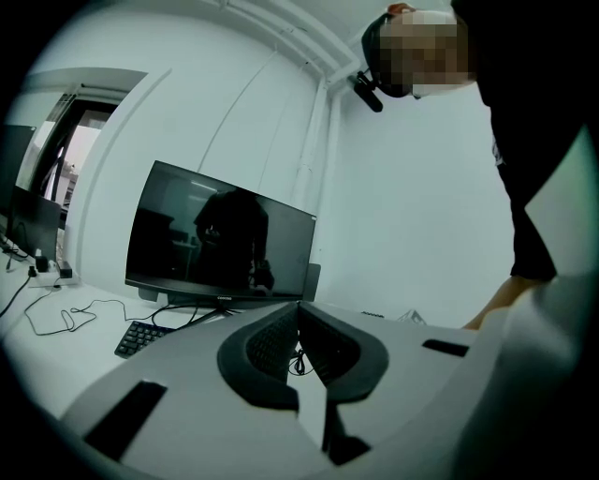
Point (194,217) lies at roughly 35.2 cm from the camera.
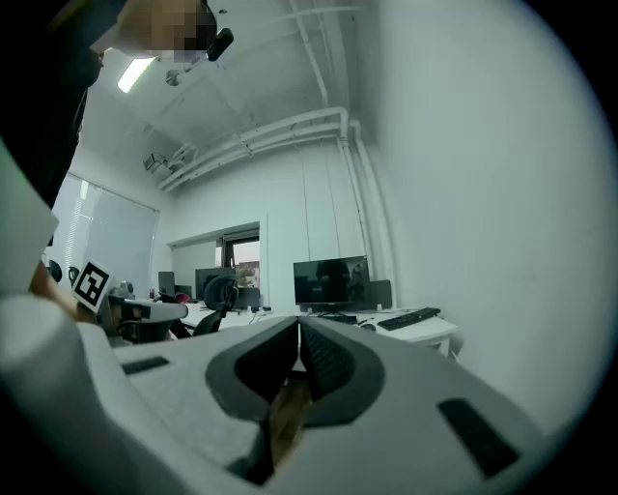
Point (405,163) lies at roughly 105.8 cm from the camera.
